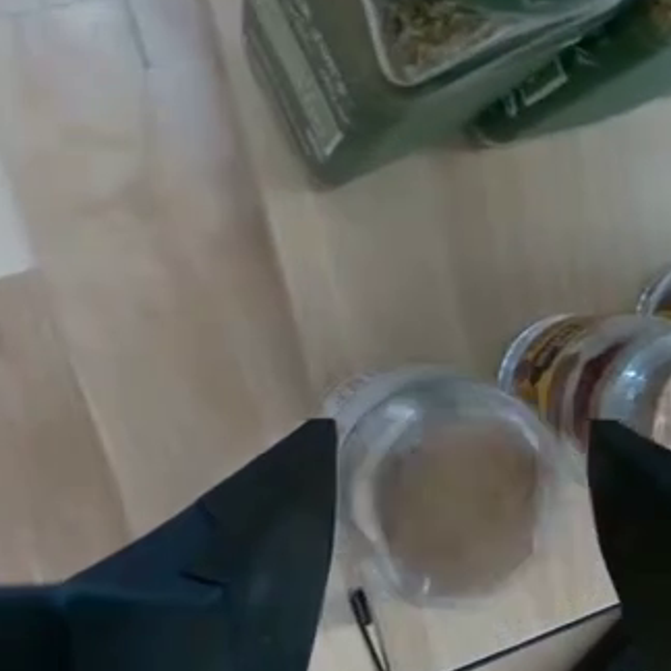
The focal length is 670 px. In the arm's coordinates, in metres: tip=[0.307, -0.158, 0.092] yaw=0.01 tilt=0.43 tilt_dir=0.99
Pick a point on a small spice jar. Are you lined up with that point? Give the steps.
Small spice jar: at (659, 373)
Going straight down, the gripper lands at: (353, 389)
Gap right in the image ≈ 0.036 m
Gap up in the image ≈ 0.012 m
Image right, in the arm's axes = (cos(yaw), sin(yaw)) = (cos(0.01), sin(0.01)) = (1.000, 0.010)
Image up, in the arm's axes = (-sin(yaw), cos(yaw)) = (-0.010, 1.000)
Move = gap right · image right + gap up · image up = 0.036 · (1.000, 0.010) + 0.012 · (-0.010, 1.000) = (0.036, 0.012) m
Target = tip + move = (0.307, -0.158) + (0.036, 0.012) = (0.343, -0.146) m
Distance to move = √(0.036² + 0.012²) = 0.038 m
Lined up (within 0.02 m)? 0.038 ≥ 0.02, so no
